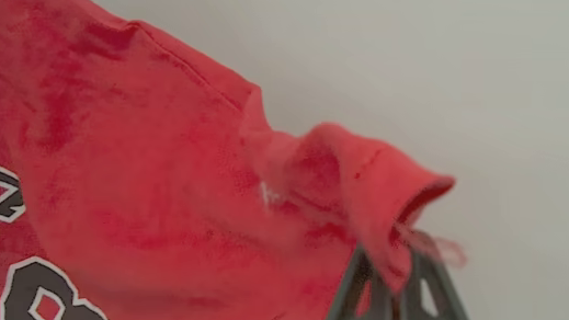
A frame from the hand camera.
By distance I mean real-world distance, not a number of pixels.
what is distance between point [447, 26] and point [416, 106]
Tell me briefly.
Approximately 4.8 cm.
What distance is point [496, 93] from the camera at? Tell me briefly.
Somewhere near 27.5 cm.
Need depth of point [535, 265] from the camera. Tell me briefly.
The depth is 30.1 cm.
